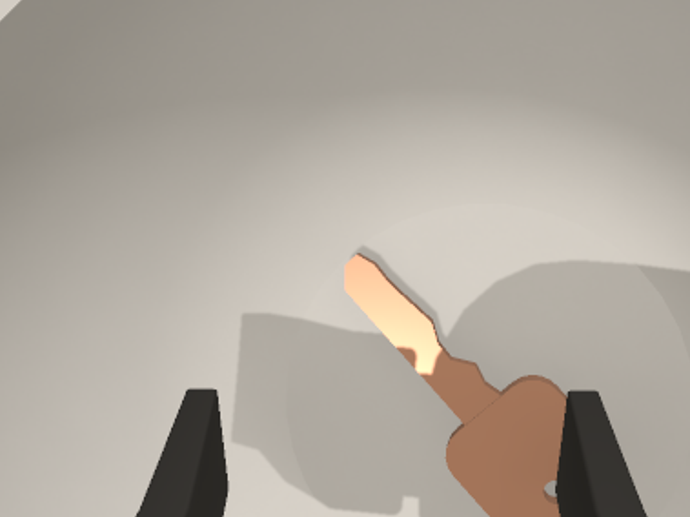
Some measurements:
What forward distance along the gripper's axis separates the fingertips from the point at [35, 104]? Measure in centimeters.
0.6 centimeters

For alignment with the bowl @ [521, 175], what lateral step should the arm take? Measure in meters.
0.020 meters right

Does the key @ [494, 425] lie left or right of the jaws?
right

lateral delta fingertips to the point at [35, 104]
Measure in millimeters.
46 millimeters left

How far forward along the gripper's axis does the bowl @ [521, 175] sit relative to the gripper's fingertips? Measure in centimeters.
2.6 centimeters

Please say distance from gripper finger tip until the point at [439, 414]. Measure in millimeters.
15 millimeters

